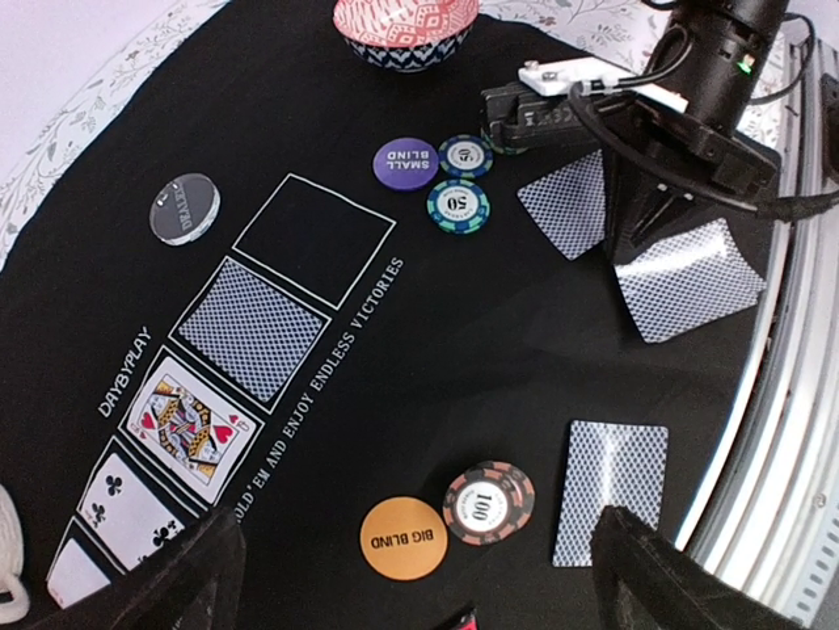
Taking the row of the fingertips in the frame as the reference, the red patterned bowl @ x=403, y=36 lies above it.
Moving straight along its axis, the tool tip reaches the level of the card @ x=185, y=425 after 0.13 m.
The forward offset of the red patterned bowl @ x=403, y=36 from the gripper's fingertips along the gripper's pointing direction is 0.36 m.
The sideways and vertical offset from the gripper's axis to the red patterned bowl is 0.01 m to the left and 0.16 m up.
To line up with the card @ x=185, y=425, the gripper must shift left.
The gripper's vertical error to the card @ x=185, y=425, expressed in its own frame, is 0.09 m down.
